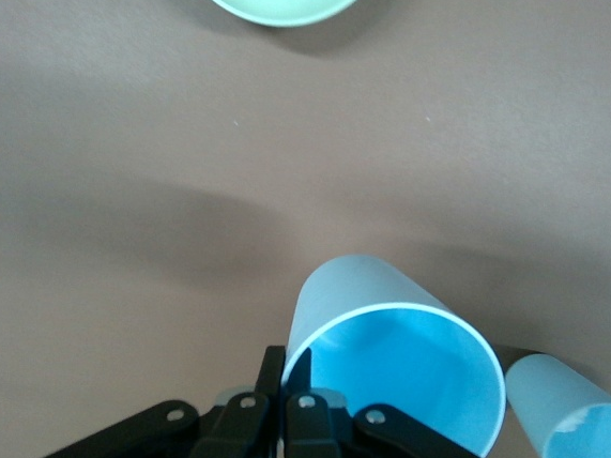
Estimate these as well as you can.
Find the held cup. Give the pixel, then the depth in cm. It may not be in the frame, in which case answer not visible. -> column 397, row 363, 20.4 centimetres
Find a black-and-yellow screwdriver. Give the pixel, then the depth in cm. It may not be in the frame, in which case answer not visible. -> not visible
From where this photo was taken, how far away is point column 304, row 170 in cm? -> 32.0 centimetres from the camera.
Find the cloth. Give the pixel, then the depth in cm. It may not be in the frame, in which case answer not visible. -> not visible
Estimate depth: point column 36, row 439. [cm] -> About 37.8 centimetres.
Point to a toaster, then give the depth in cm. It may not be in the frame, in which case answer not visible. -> not visible
